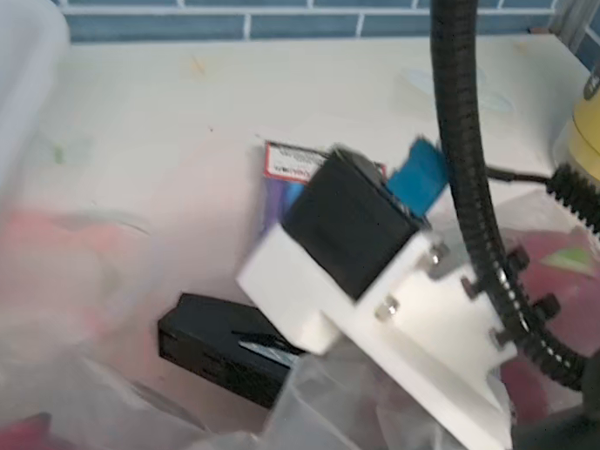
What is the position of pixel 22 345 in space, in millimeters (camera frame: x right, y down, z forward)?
(-141, 62, 332)

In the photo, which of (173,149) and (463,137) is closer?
(463,137)

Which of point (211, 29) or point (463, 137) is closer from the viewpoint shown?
point (463, 137)

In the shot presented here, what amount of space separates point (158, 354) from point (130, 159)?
14.8cm

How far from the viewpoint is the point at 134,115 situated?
469 mm

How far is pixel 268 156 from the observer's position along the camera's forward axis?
0.442 m

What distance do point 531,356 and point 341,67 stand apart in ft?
1.488

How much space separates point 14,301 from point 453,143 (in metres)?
0.289

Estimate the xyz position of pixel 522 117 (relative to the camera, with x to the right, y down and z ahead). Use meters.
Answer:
(0.227, -0.099, 0.588)

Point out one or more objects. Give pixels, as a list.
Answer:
- clear zip-top bag (152, 446)

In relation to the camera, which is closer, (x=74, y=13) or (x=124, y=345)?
(x=124, y=345)

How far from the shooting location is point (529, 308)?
0.146 m

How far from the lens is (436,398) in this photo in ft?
0.460

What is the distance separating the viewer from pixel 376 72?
578 mm

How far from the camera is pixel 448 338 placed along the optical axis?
0.153 m

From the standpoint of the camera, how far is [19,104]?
31.3 centimetres

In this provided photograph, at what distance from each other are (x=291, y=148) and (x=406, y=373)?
1.063 ft

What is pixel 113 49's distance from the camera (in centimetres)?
51.5
